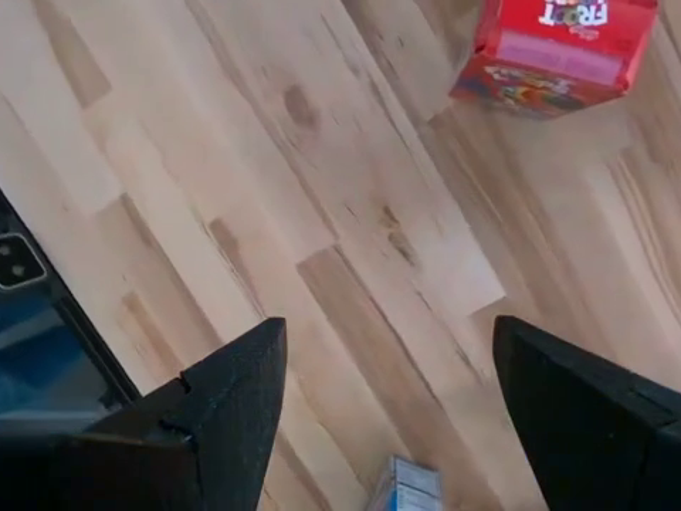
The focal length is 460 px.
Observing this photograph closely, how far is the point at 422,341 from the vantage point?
1.206ft

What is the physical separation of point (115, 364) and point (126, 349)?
0.059 feet

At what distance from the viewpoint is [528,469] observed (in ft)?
1.238

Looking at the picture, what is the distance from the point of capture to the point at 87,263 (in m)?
0.393

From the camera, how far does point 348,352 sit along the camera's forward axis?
0.378 m

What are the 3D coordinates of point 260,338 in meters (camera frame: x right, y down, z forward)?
(-0.016, 0.017, 0.093)

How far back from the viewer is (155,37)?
13.74 inches

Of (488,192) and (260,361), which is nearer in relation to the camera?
(260,361)

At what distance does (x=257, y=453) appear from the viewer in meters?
0.085

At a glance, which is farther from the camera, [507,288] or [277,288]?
[277,288]

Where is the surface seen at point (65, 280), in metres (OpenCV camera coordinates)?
(-0.235, 0.021, 0.398)

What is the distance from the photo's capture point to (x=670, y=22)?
0.301 metres

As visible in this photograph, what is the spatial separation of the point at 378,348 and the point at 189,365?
6.44 inches

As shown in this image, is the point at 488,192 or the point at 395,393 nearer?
the point at 488,192

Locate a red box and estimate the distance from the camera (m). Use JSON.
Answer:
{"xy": [555, 50], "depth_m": 0.202}

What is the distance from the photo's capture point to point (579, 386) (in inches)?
2.76

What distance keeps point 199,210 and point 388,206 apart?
150 millimetres

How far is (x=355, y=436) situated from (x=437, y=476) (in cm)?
7.6
